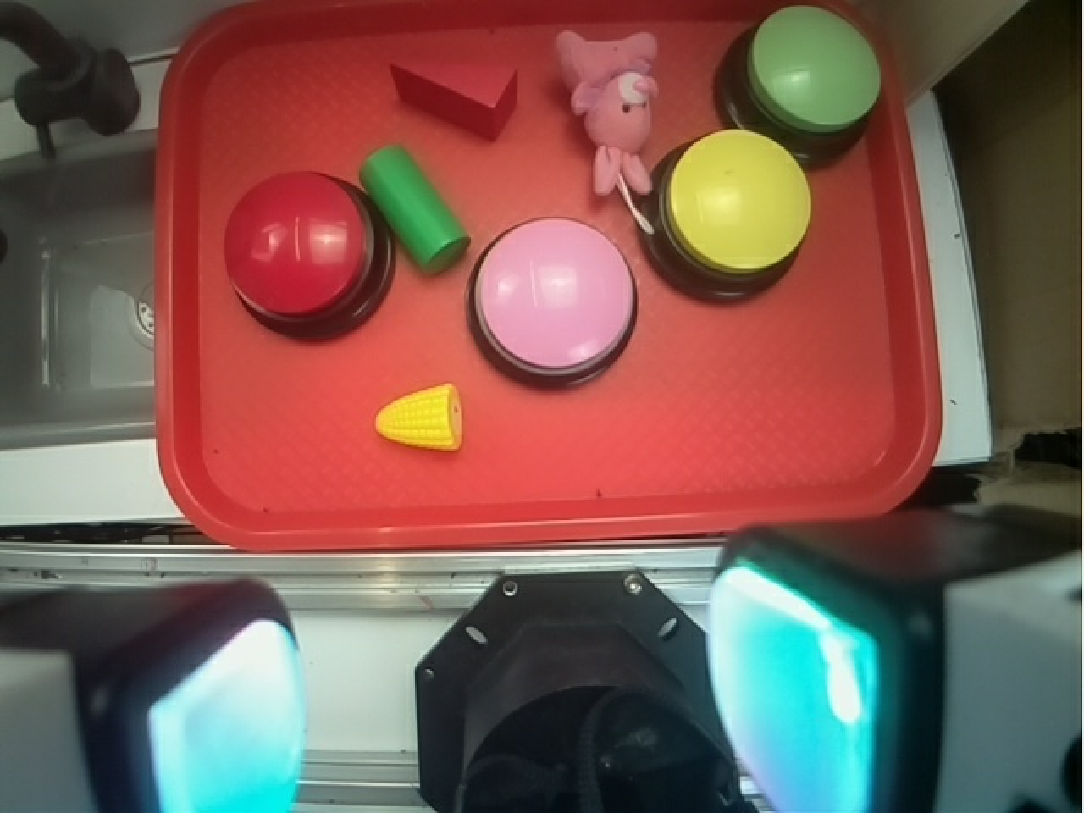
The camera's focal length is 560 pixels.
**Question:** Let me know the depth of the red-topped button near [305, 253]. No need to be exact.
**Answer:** 26 cm

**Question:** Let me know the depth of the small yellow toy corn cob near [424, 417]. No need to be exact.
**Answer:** 27 cm

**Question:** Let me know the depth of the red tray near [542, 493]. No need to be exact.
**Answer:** 29 cm

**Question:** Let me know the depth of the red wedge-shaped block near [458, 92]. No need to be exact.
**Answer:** 27 cm

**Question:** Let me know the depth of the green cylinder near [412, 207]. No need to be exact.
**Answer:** 27 cm

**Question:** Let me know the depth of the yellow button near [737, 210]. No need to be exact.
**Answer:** 27 cm

